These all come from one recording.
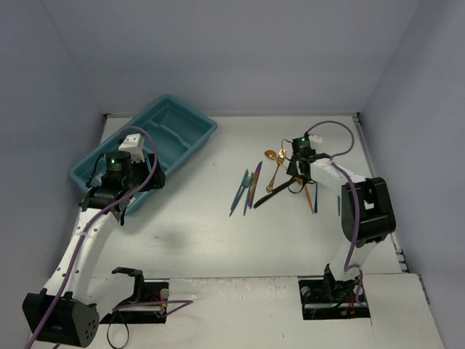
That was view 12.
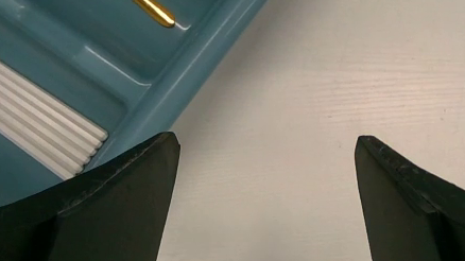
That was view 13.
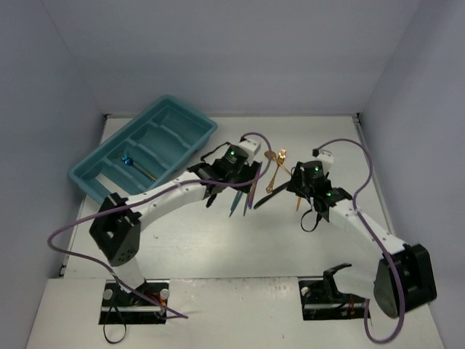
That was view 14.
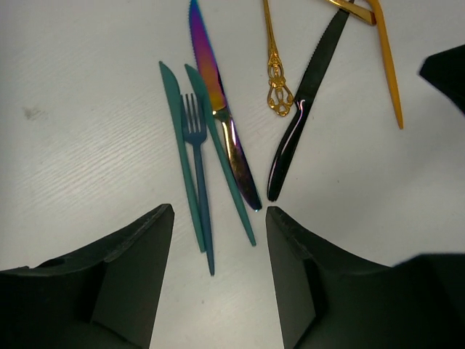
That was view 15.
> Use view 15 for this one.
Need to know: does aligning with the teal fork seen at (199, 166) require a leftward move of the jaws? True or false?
True
